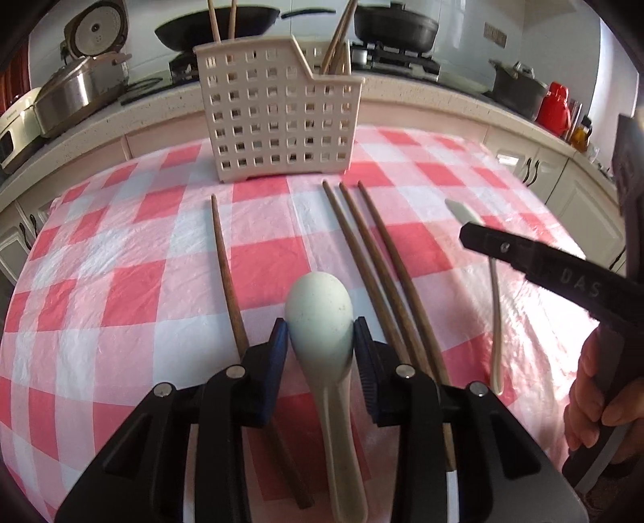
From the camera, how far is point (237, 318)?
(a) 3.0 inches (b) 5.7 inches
b
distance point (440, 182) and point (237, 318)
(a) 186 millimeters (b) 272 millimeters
b
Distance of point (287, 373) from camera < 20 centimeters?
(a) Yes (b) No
a
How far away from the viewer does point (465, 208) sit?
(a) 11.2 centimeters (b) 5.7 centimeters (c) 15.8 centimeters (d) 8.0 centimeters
c
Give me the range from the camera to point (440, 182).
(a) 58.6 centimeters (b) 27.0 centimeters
b
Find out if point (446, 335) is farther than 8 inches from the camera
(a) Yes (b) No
b
